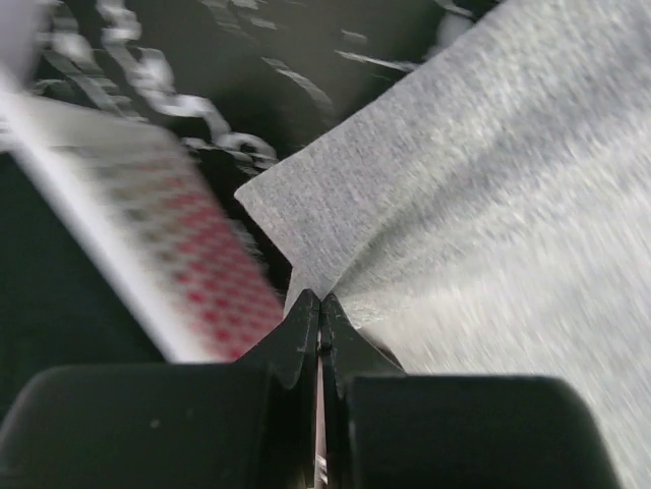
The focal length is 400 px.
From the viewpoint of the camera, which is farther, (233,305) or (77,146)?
(233,305)

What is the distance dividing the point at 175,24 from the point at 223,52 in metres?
0.031

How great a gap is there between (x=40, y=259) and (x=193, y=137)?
0.101m

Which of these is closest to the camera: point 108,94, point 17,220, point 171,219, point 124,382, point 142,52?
point 124,382

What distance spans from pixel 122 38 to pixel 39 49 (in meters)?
0.070

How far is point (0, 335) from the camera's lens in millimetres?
226

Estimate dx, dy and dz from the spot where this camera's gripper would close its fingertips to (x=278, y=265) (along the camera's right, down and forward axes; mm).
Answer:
(-27, -9, 87)

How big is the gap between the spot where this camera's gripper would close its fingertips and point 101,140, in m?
0.112

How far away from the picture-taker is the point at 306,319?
0.108 metres

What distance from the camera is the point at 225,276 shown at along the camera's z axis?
0.190 m

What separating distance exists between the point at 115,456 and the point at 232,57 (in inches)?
8.18

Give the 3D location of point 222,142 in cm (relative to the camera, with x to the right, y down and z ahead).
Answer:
(-5.9, -6.0, 22.3)

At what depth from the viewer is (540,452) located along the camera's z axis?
0.098 feet

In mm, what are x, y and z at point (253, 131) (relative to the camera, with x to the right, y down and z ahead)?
(-39, -63, 213)

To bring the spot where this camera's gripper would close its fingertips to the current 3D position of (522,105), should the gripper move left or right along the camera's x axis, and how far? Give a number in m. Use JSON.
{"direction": "right", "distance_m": 0.065}

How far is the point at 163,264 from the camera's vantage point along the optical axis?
0.500ft

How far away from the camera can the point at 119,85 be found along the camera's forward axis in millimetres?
234

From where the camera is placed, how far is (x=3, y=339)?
0.742 feet

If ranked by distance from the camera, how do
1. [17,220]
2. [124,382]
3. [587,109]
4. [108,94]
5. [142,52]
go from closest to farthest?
1. [124,382]
2. [587,109]
3. [17,220]
4. [142,52]
5. [108,94]

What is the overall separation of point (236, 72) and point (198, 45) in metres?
0.025

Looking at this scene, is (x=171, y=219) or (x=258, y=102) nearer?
(x=171, y=219)

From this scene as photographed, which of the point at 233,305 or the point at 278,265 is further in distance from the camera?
the point at 278,265

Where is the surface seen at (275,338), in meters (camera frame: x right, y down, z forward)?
(-0.012, 0.021, 0.094)

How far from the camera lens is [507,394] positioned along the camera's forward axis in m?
0.033

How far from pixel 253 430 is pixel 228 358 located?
0.133 metres

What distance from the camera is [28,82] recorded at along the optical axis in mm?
260

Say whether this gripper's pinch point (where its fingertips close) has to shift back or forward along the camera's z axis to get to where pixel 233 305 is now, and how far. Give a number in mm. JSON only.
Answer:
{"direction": "forward", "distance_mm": 32}
